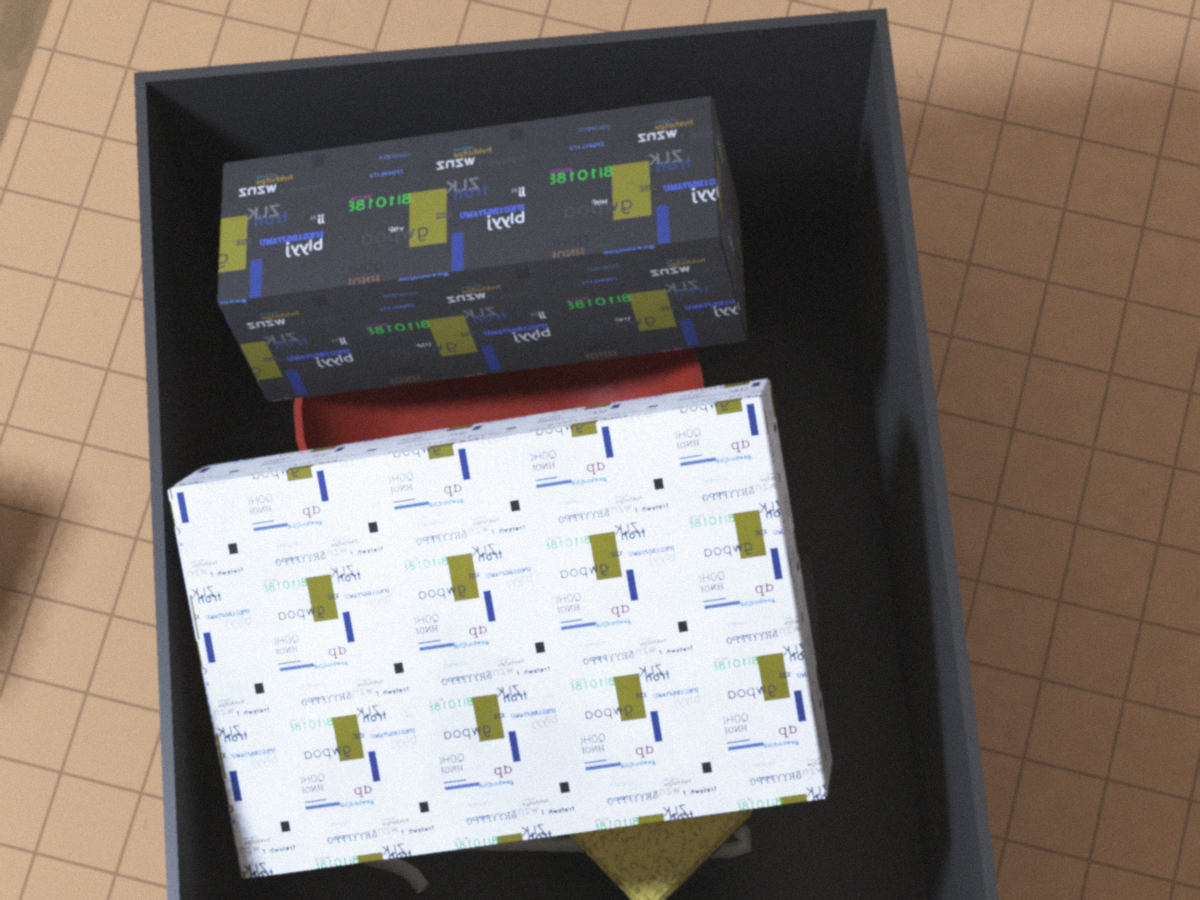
Operator: Could you check if the box at [483, 250] is closer to the camera than 3 ft?
A: No
B: Yes
Robot: A: No
Operator: Could you estimate how far the spot at [823, 387] is from the camera?
A: 3 ft
B: 5 ft
Robot: B: 5 ft
Operator: What distance separates the spot at [1118, 289] from the camera? Report lengths in feet. Round it.
Robot: 5 ft
Operator: Give the depth of the spot at [226, 826] relative to the camera.
A: 1 ft
B: 2 ft
C: 4 ft
Robot: C: 4 ft
Operator: Which has more distance from the camera: the spot at [145, 597] or the spot at [281, 582]?
A: the spot at [281, 582]
B: the spot at [145, 597]
Robot: B: the spot at [145, 597]
